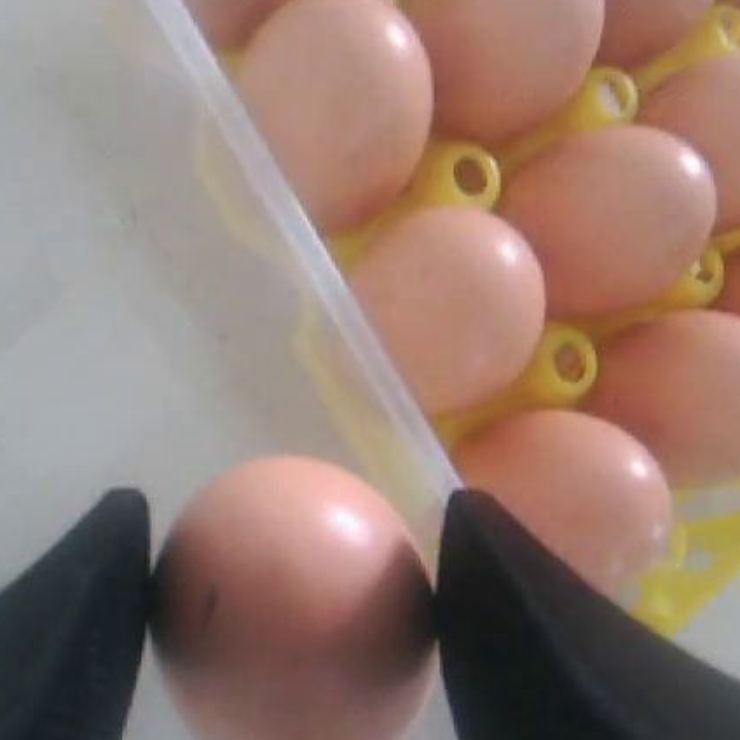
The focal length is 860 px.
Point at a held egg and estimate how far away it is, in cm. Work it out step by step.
Pixel: (292, 622)
Edge pixels: (167, 681), (422, 566)
Apparent span = √((422 - 167)² + (681 - 566)²) = 280 px
True span ≈ 3.8 cm
Distance = focal length · true span / apparent span = 860 · 3.8 / 280 = 11.7 cm
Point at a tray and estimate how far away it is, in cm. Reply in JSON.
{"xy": [573, 362], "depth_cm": 20.0}
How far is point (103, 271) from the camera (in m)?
0.205
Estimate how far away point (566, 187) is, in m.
0.191
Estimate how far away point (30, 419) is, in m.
0.195
